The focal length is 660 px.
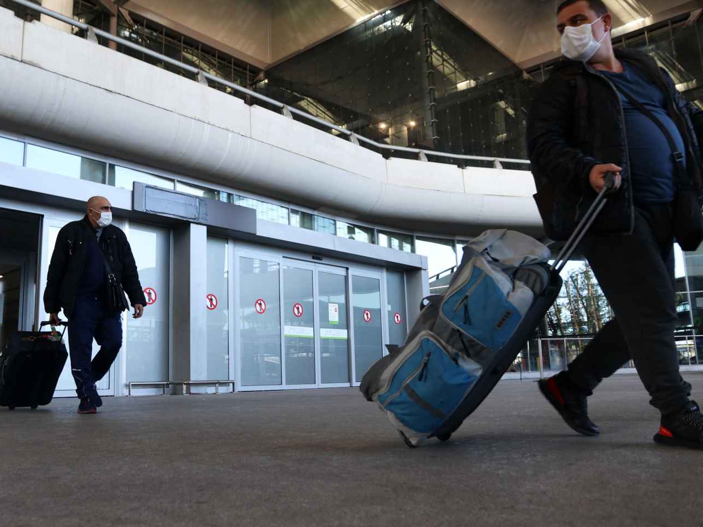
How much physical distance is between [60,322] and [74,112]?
5.56 metres

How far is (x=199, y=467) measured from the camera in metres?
2.10

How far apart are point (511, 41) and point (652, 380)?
24.4m

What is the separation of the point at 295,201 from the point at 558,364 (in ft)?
25.0

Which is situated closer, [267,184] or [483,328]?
[483,328]

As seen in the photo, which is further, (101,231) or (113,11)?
(113,11)

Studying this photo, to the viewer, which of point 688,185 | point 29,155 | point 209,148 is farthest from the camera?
point 209,148

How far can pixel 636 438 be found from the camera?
2.73 meters

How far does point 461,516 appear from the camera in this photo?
1332 millimetres

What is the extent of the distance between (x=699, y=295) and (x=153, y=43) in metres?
20.0

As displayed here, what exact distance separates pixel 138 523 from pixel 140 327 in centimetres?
1041

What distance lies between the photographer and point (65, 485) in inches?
69.8

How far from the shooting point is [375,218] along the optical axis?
1667 centimetres

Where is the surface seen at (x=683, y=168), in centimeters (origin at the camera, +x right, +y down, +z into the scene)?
(128, -37, 262)

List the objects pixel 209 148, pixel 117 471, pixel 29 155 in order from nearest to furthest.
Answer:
pixel 117 471 < pixel 29 155 < pixel 209 148

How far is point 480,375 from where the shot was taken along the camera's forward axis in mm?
2341

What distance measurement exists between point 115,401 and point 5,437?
17.2ft

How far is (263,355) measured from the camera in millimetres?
13130

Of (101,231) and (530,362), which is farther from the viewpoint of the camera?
(530,362)

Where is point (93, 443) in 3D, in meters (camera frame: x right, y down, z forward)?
(-1.17, 0.81, 2.90)

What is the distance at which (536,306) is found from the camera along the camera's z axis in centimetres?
239

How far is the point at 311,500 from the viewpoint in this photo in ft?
4.97

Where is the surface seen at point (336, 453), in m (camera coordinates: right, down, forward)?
(-0.06, 0.71, 2.44)
